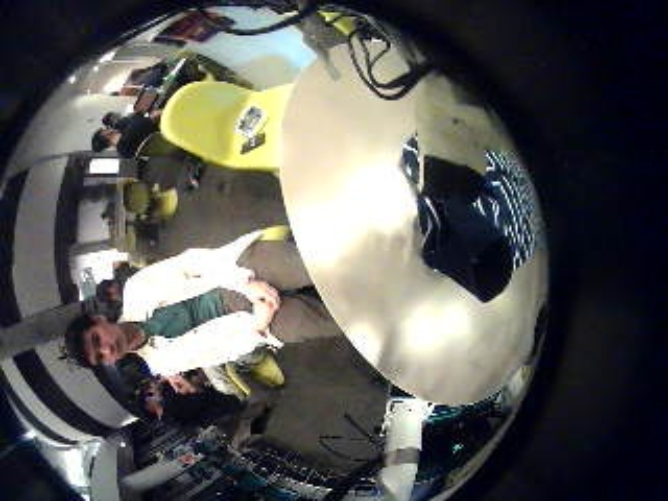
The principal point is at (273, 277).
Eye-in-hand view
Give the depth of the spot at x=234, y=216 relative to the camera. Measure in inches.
54 in
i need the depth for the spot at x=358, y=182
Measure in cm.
19 cm
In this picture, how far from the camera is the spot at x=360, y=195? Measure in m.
0.19 m
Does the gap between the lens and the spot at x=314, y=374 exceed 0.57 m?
Yes
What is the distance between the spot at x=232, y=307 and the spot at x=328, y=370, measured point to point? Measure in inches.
42 in
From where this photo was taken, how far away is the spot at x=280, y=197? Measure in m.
1.09 m
